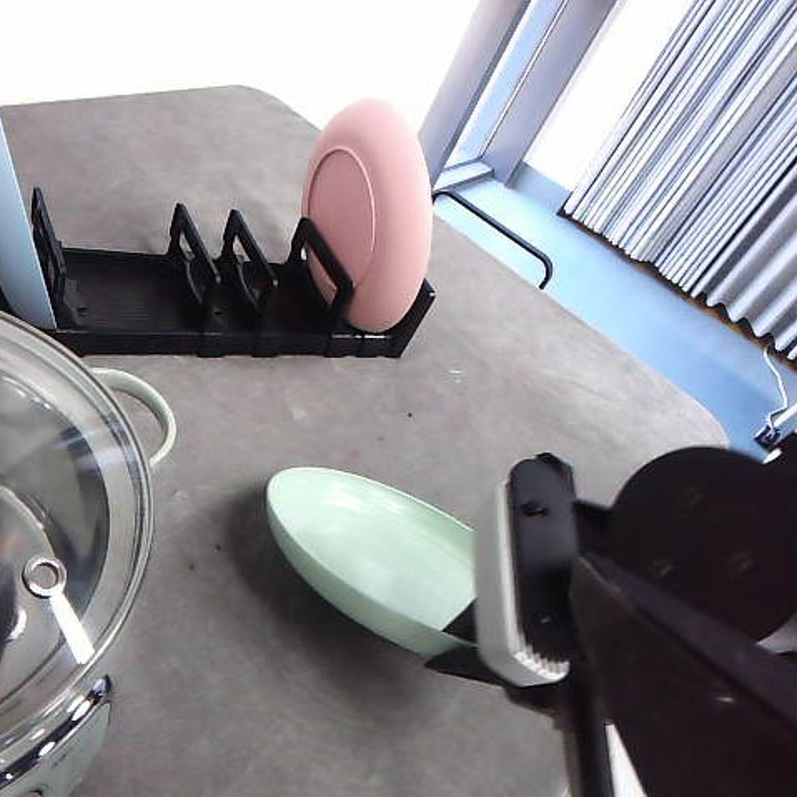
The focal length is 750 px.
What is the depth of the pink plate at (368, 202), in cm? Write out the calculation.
True size ~ 17.4 cm
Edges: (335, 116), (412, 302)
Size in the image = sqrt((412 - 335)**2 + (302 - 116)**2) = 201 px
Distance from the camera = focal length * true size / size in the image = 750 * 17.4 / 201 = 64.9 cm
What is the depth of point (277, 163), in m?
0.964
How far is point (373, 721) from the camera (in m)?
0.453
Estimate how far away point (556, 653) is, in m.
0.238
